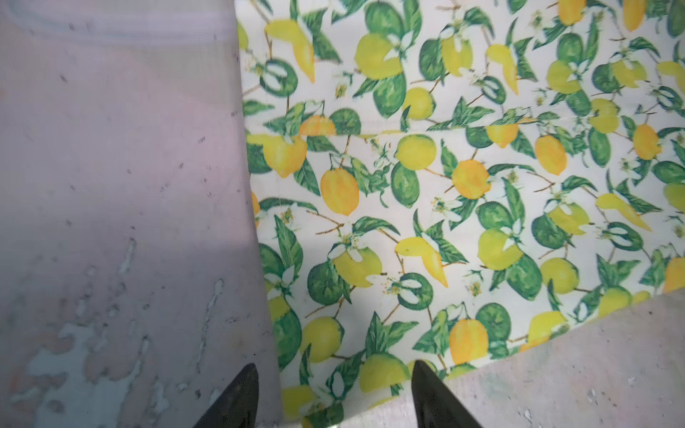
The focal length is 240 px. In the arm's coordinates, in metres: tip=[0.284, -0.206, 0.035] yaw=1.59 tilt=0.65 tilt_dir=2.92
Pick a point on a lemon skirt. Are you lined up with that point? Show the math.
Lemon skirt: pixel (467, 150)
Going straight down, the gripper lands at: (322, 350)
Error right in the image ≈ 0.088 m
Error up in the image ≈ 0.103 m
Image right, in the arm's axes = (cos(yaw), sin(yaw)) = (cos(1.59), sin(1.59)) = (-0.019, 1.000)
Image up, in the arm's axes = (-sin(yaw), cos(yaw)) = (-1.000, -0.019)
Move = error right × image right + error up × image up = 0.088 × (-0.019, 1.000) + 0.103 × (-1.000, -0.019) = (-0.105, 0.086) m
New position = tip + move = (0.284, -0.206) + (-0.105, 0.086) = (0.179, -0.120) m
Length of the move = √((-0.105)² + 0.086²) = 0.136 m
Lined up (within 0.02 m)? 0.136 ≥ 0.02, so no
